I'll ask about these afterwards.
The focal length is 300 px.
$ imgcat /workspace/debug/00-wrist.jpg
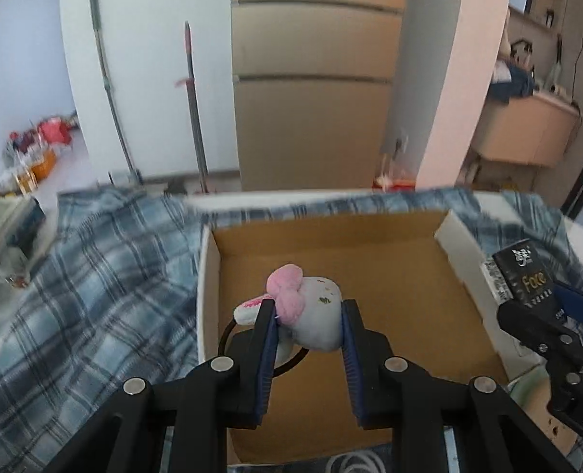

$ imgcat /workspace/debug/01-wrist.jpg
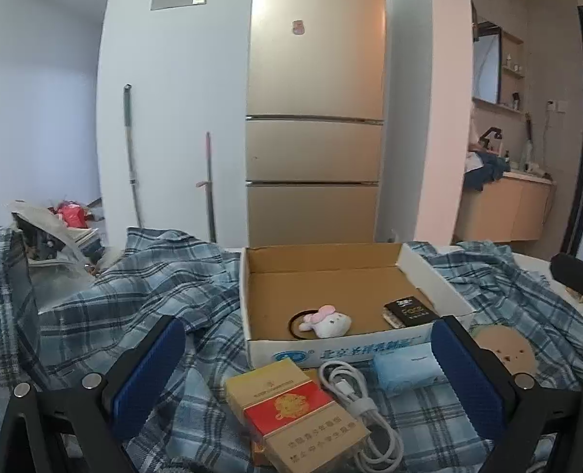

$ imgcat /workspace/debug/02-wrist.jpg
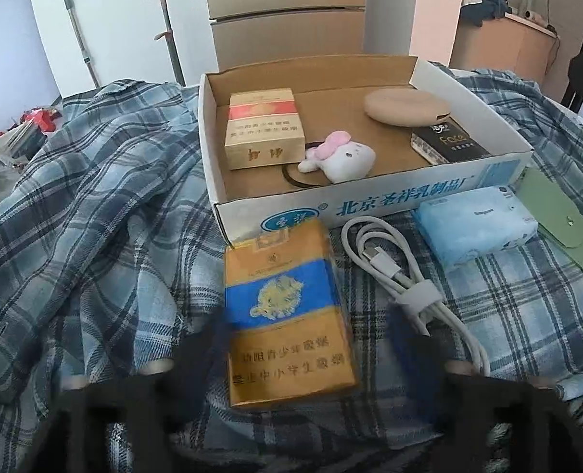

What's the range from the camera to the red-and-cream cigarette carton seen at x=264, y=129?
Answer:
201mm
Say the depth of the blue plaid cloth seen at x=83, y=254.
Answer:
146mm
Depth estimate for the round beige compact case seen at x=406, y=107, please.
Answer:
214mm
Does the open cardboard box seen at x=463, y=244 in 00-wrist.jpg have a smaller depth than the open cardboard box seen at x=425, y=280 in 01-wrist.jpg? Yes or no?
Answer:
Yes
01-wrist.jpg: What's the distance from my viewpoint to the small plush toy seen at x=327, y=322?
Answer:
280mm
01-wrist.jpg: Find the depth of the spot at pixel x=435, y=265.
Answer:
441mm
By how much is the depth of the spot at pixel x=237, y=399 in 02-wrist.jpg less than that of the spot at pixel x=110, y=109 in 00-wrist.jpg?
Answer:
1134mm
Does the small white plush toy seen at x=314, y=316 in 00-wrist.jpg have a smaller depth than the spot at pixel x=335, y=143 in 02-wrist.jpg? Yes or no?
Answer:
Yes
